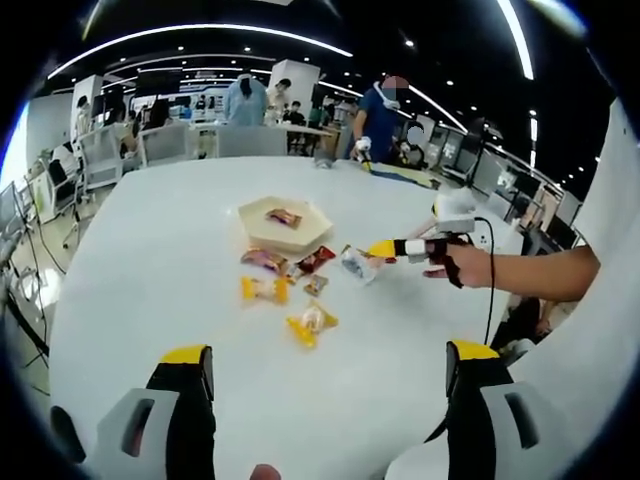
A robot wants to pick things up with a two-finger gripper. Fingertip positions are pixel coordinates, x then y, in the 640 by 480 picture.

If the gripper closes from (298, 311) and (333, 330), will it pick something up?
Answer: Yes

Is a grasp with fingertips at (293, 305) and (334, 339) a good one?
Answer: Yes

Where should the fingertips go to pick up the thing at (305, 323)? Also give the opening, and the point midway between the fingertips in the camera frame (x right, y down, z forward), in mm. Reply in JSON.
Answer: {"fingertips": [[296, 311], [327, 334]], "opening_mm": 58, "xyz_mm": [-19, 107, 288]}

